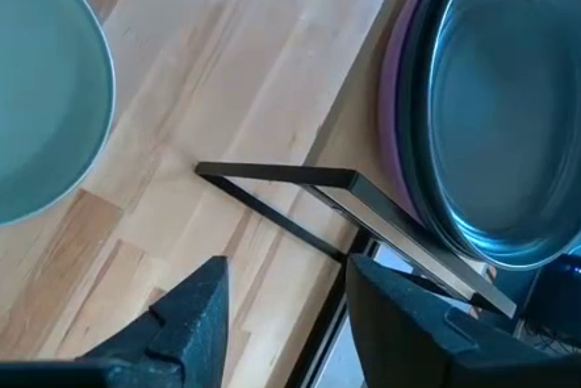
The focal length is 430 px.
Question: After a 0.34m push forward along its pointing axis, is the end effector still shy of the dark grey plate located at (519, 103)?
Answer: no

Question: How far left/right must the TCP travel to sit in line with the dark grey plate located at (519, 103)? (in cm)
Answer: right by 17

